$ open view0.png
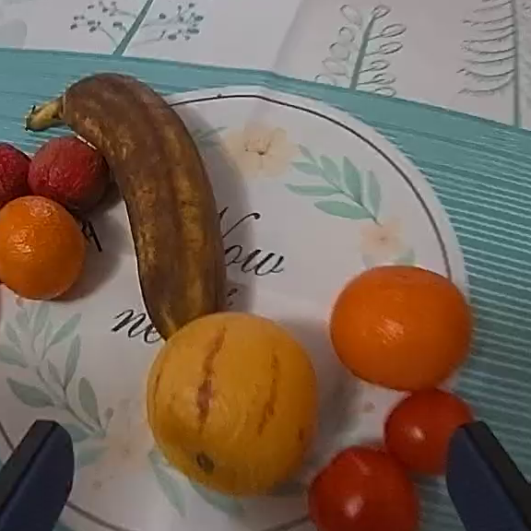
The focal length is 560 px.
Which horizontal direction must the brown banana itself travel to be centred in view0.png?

Right.

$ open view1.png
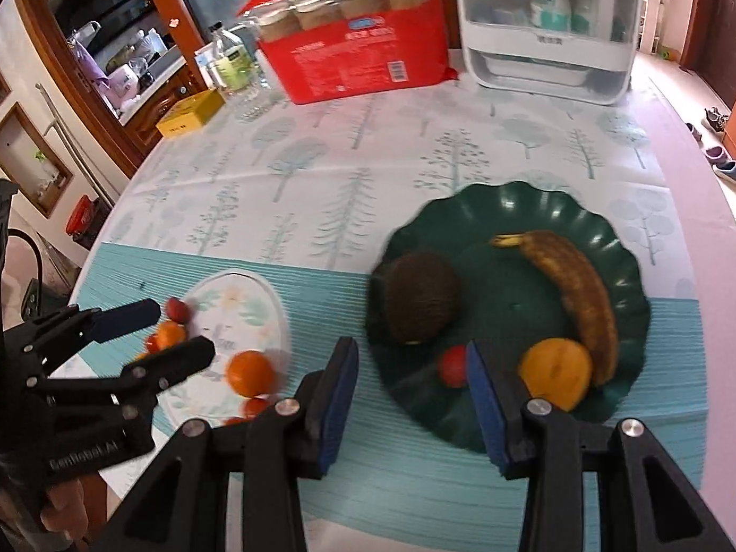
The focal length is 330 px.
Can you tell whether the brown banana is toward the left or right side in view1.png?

Right.

